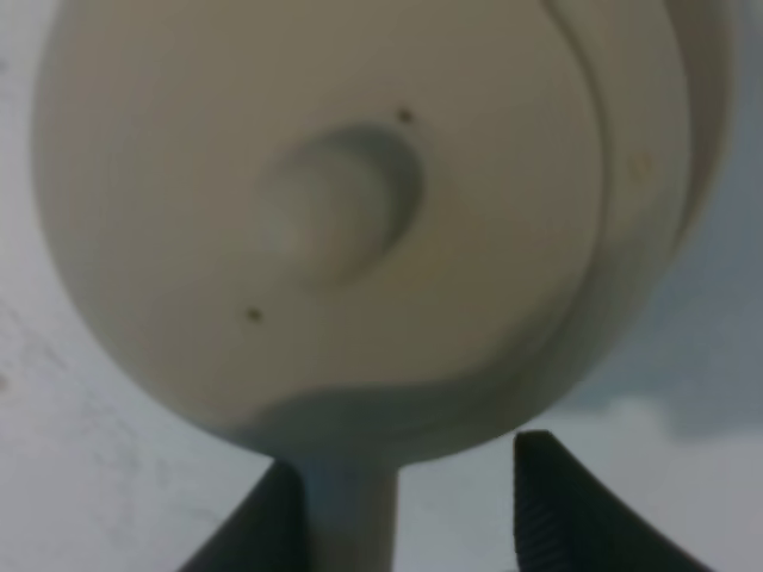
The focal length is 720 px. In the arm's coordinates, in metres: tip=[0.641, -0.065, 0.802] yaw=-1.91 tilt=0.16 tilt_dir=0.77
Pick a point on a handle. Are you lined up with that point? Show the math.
Handle: pixel (348, 514)
Going straight down, the gripper lands at: (399, 467)
Offset right in the picture ~ -0.006 m
Offset up in the picture ~ 0.002 m
Picture right, in the arm's axes = (cos(yaw), sin(yaw)) = (cos(-1.91), sin(-1.91)) = (-0.333, -0.943)
Picture up, in the arm's axes = (-sin(yaw), cos(yaw)) = (0.943, -0.333)
Move = offset right * picture right + offset up * picture up = -0.006 * (-0.333, -0.943) + 0.002 * (0.943, -0.333) = (0.004, 0.005) m
New position = tip + move = (0.641, -0.065) + (0.004, 0.005) = (0.645, -0.060) m
Length of the move = sqrt(0.004**2 + 0.005**2) = 0.006 m
Lined up (within 0.02 m)? 0.006 < 0.02, so yes
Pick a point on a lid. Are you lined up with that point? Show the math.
Lid: pixel (335, 228)
Going straight down, the gripper lands at: (399, 467)
Offset right in the picture ~ -0.008 m
Offset up in the picture ~ 0.044 m
Picture right, in the arm's axes = (cos(yaw), sin(yaw)) = (cos(-1.91), sin(-1.91)) = (-0.333, -0.943)
Picture up, in the arm's axes = (-sin(yaw), cos(yaw)) = (0.943, -0.333)
Move = offset right * picture right + offset up * picture up = -0.008 * (-0.333, -0.943) + 0.044 * (0.943, -0.333) = (0.044, -0.007) m
New position = tip + move = (0.641, -0.065) + (0.044, -0.007) = (0.685, -0.072) m
Length of the move = sqrt(0.044**2 + (-0.007)**2) = 0.045 m
Lined up (within 0.02 m)? 0.045 >= 0.02, so no
